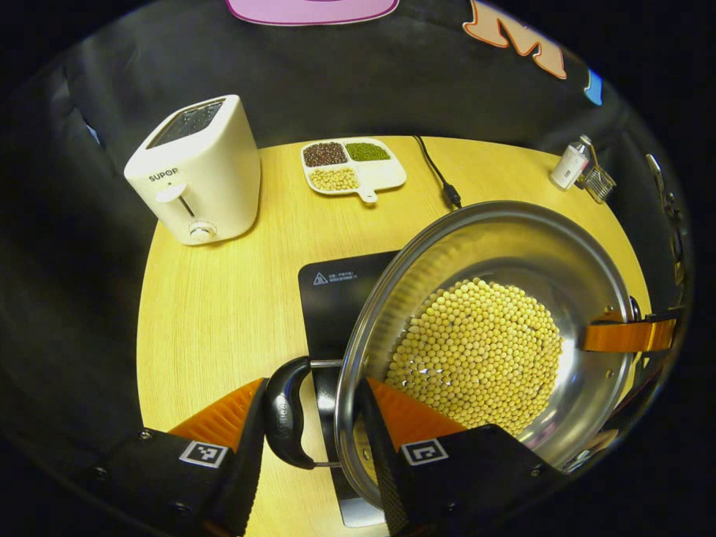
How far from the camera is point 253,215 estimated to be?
0.307 metres

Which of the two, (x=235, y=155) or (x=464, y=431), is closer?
(x=464, y=431)

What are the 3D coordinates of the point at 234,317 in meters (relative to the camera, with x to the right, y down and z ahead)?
(-0.138, 0.062, 0.254)

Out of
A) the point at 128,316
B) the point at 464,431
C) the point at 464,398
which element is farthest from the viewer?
the point at 128,316

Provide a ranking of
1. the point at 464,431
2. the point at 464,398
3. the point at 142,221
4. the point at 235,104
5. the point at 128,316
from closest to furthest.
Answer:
the point at 464,431, the point at 464,398, the point at 235,104, the point at 128,316, the point at 142,221

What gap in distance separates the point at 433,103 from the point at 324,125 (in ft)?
0.781

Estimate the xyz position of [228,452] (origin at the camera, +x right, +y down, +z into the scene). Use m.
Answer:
(-0.040, 0.071, 0.055)

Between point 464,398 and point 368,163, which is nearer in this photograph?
point 464,398

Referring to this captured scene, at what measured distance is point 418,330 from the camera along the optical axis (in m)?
0.204

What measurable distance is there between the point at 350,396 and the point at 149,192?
27.8 centimetres

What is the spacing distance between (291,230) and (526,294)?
0.298 m

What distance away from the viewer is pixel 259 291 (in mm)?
272

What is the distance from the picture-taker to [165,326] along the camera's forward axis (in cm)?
23.5

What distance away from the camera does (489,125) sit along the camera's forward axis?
0.460 m

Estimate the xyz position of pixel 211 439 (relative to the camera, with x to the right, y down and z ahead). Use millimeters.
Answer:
(-53, 76, 64)

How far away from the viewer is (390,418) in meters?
0.091

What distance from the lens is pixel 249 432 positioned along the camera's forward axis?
7.8 cm

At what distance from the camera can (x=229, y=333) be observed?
24.3 cm

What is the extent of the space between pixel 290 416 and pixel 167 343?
8.81 inches

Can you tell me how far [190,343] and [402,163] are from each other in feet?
1.506

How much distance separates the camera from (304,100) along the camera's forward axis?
13.95 inches

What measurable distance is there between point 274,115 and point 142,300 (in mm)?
418

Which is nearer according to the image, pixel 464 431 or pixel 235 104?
pixel 464 431
